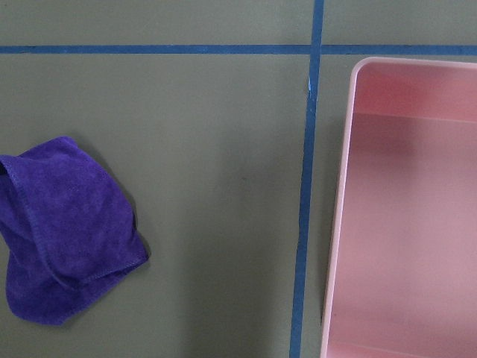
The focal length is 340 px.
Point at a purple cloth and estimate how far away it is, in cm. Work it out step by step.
Position in the image: (68, 231)
Edges: (36, 146), (86, 307)
Apparent size = √((86 − 36)² + (307 − 146)²) = 169 px
Real size ≈ 18.0 cm
Depth = focal length × real size / apparent size = 340 × 18.0 / 169 = 36.2 cm
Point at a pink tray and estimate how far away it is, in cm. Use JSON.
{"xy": [401, 291], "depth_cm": 31.9}
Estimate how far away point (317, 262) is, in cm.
33.7
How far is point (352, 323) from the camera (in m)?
0.324
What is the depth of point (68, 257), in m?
0.357
